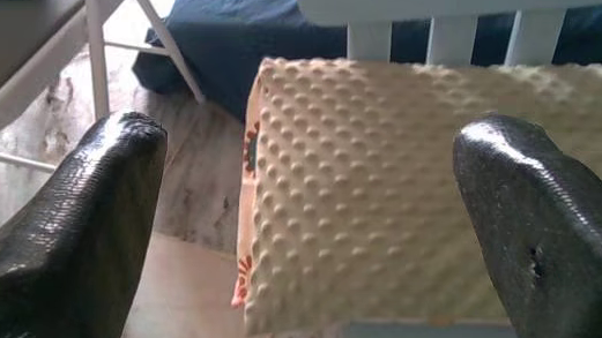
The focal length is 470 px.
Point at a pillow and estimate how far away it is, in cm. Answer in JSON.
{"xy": [392, 185], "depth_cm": 42.2}
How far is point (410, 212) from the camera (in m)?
0.409
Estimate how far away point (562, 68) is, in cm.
50.6
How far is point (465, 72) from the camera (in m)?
0.501
